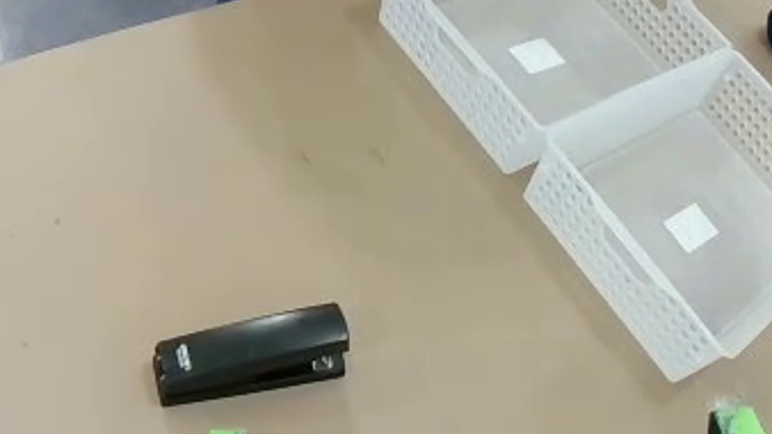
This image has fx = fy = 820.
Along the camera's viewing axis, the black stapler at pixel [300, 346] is 47.2 centimeters out.
